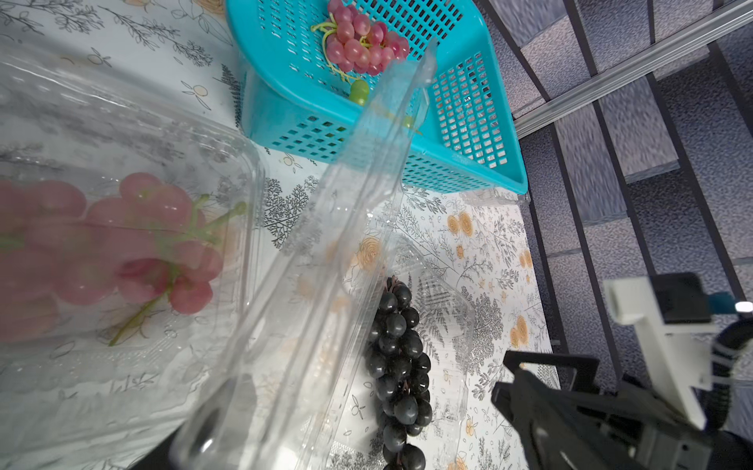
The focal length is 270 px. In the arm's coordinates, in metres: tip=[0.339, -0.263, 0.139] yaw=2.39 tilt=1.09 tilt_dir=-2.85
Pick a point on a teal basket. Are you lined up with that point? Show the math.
Teal basket: pixel (461, 116)
Spot straight below the gripper: (255, 369)
Offset right in the picture ≈ 0.221 m
Offset up in the picture ≈ 0.315 m
Picture right, in the arm's axes = (cos(yaw), sin(yaw)) = (cos(2.39), sin(2.39)) = (-0.731, 0.683)
Picture up, in the arm's axes = (-sin(yaw), cos(yaw)) = (-0.683, -0.731)
Move = offset right * picture right + offset up * picture up = 0.221 * (-0.731, 0.683) + 0.315 * (-0.683, -0.731) = (-0.377, -0.079) m
New position = tip + move = (0.339, -0.263) + (-0.377, -0.079) = (-0.038, -0.342) m
Length of the move = sqrt((-0.377)^2 + (-0.079)^2) = 0.385 m
Lined up (within 0.02 m)? 0.385 >= 0.02, so no
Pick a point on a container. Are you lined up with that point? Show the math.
Container: pixel (92, 398)
Spot straight below the gripper: (255, 369)
Offset right in the picture ≈ -0.073 m
Offset up in the picture ≈ -0.010 m
Picture right, in the arm's axes = (cos(yaw), sin(yaw)) = (cos(2.39), sin(2.39)) = (-0.731, 0.683)
Picture up, in the arm's axes = (-sin(yaw), cos(yaw)) = (-0.683, -0.731)
Move = offset right * picture right + offset up * picture up = -0.073 * (-0.731, 0.683) + (-0.010) * (-0.683, -0.731) = (0.060, -0.043) m
New position = tip + move = (0.339, -0.263) + (0.060, -0.043) = (0.399, -0.306) m
Length of the move = sqrt(0.060^2 + (-0.043)^2) = 0.074 m
Lined up (within 0.02 m)? 0.074 >= 0.02, so no
